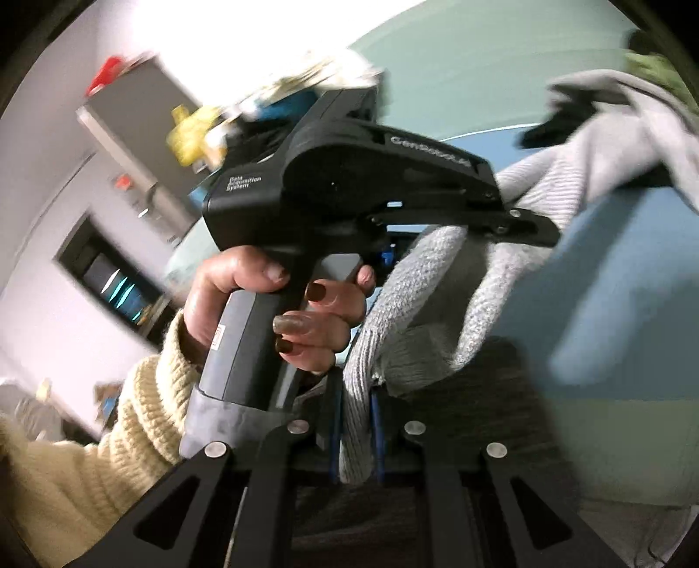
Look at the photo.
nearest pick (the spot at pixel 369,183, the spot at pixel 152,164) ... the spot at pixel 369,183
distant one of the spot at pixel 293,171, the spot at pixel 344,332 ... the spot at pixel 344,332
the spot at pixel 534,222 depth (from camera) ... 3.9 inches
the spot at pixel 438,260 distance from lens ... 4.2 inches
